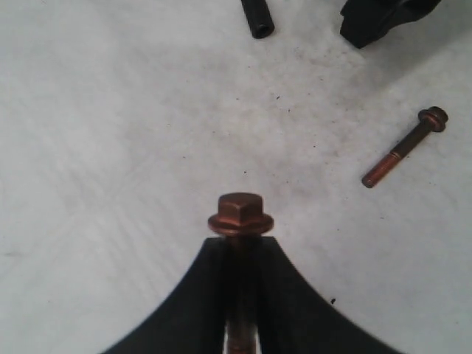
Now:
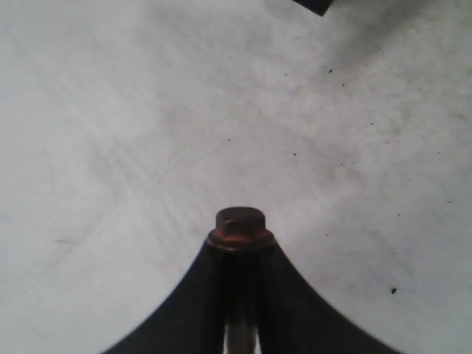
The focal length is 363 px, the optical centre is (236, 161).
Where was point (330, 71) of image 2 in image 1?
[278, 97]
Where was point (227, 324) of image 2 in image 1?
on the gripper
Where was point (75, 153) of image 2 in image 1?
[31, 167]
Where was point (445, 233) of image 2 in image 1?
[379, 246]
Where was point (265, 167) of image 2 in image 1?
[217, 183]
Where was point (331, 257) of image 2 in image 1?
hidden
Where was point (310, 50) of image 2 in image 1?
[260, 79]
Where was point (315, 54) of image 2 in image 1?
[265, 82]
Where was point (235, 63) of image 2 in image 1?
[192, 87]
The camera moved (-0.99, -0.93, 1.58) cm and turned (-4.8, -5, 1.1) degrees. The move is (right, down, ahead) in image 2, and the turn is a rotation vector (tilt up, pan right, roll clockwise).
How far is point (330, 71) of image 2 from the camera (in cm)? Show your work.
In image 1: (278, 97)
Lens distortion: small
With the camera's turn undone = (278, 97) rotated by (4.8, 5, -1.1) degrees = (310, 63)
Shift in x = 310 - 330 = -20 px
Pixels from centre = 310 - 236 = 74 px
Depth = (focal length * move right - pixels from centre * move ahead) / shift = (363 * (-0.99) - 74 * 1.58) / (-20) = (-359.37 - 116.92) / (-20) = -476.29 / (-20) = 23.8 cm
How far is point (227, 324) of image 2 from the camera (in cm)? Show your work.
In image 1: it moves with the camera, so can't triangulate
Depth ~ 10.5 cm
